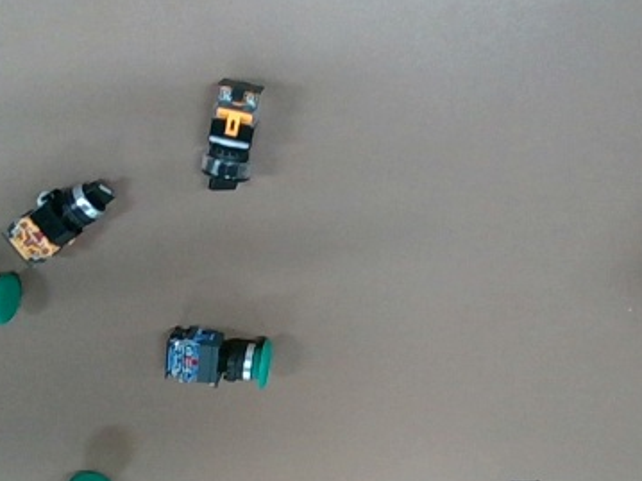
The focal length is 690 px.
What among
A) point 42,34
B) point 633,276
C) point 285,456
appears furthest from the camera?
point 285,456

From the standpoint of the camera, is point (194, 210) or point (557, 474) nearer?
point (194, 210)

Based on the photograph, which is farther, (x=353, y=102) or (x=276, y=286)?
(x=276, y=286)

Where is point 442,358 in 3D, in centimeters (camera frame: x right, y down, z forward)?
(9.9, 9.6, 55.7)

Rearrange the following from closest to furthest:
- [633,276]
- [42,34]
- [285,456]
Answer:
[42,34] → [633,276] → [285,456]

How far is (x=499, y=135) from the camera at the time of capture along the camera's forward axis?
502 mm

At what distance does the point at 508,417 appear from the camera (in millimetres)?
574

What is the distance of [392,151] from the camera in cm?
50.7

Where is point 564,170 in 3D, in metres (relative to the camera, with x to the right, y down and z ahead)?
(0.182, -0.052, 0.510)

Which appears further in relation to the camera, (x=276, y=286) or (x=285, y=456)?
(x=285, y=456)

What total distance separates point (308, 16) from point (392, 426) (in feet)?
1.09

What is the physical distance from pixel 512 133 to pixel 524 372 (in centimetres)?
19.8

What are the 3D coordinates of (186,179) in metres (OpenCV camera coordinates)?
(-0.098, -0.045, 0.514)

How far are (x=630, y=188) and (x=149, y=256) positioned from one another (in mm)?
369

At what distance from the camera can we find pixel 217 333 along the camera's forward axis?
1.791 feet

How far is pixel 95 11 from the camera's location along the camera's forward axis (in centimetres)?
48.0

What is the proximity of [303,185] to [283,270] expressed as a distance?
0.07 meters

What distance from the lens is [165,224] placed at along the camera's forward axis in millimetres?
525

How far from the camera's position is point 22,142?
507mm

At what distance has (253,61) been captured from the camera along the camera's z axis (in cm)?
48.8

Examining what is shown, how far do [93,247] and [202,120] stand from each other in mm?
130

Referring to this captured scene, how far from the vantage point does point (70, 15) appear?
48.0 centimetres

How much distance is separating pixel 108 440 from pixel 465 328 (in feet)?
1.02
